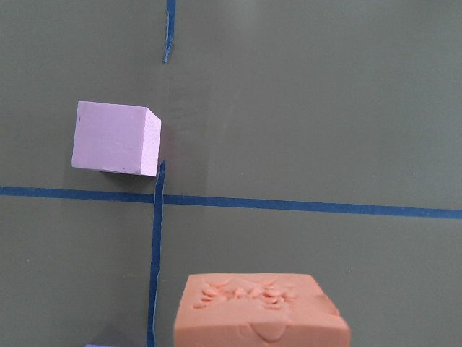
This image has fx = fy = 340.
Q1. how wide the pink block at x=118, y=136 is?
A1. 7.7 centimetres

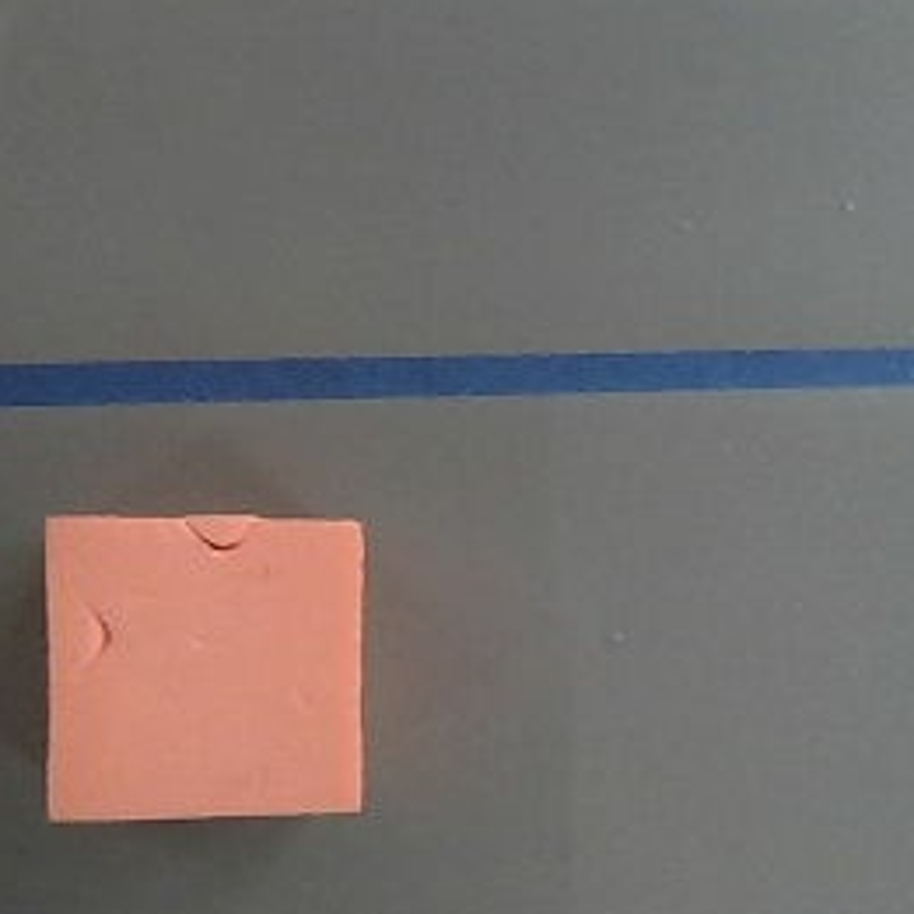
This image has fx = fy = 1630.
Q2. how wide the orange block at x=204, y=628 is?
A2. 5.9 centimetres

